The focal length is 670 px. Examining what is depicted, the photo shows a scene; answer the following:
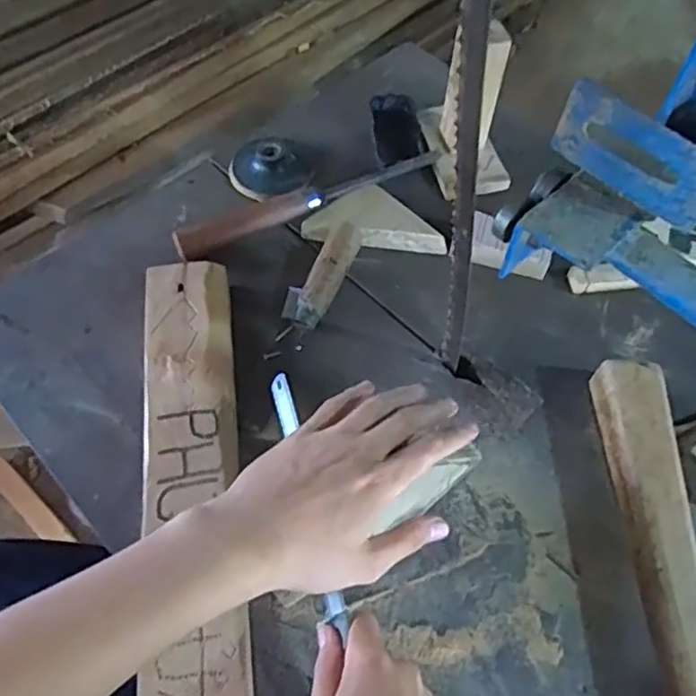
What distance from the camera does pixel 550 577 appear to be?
512mm

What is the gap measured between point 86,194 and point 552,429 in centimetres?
113.0

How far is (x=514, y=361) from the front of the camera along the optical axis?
0.625 m

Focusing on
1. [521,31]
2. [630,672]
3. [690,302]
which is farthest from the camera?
[521,31]

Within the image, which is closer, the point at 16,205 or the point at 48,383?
the point at 48,383

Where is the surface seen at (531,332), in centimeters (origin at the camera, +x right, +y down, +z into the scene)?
(17.6, -1.5, 64.0)

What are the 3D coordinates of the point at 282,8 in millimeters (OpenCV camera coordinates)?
(-152, -780, 1531)

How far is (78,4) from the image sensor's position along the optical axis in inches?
51.51

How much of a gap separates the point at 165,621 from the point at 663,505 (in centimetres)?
37.2

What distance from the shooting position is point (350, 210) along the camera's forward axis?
0.665 meters

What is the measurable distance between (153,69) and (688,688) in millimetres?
1424

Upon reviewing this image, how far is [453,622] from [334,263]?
327 mm

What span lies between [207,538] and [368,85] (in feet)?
2.106

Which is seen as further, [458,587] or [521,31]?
[521,31]

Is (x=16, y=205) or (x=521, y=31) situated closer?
(x=16, y=205)

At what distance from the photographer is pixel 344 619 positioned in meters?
0.432

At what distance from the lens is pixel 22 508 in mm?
1273

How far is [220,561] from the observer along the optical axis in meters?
0.331

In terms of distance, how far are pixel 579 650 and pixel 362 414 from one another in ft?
0.831

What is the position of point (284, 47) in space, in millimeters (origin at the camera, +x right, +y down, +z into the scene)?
(-146, -695, 1543)

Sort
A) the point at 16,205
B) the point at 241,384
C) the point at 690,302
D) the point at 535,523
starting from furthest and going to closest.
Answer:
the point at 16,205 → the point at 241,384 → the point at 535,523 → the point at 690,302

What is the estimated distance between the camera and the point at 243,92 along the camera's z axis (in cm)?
151.0

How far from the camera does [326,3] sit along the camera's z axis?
1.573 meters
